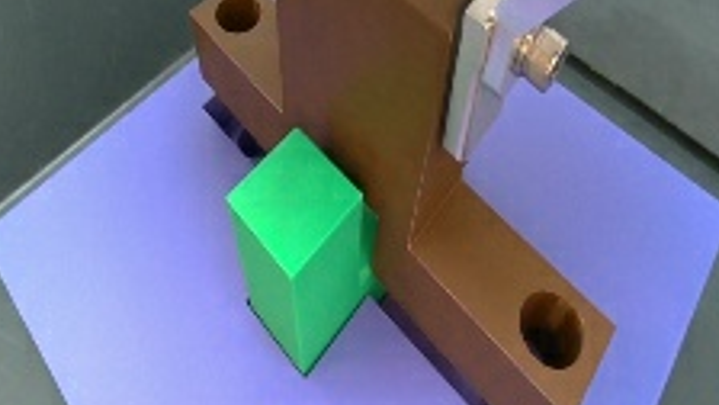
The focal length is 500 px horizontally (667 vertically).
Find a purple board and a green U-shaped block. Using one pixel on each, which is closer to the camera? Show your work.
Purple board: pixel (120, 265), depth ≈ 20.0 cm
Green U-shaped block: pixel (303, 233), depth ≈ 14.7 cm
Comparison: 14.7 < 20.0
Closer to the camera: green U-shaped block
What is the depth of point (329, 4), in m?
0.131
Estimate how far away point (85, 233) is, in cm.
20.6
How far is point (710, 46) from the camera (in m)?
0.293
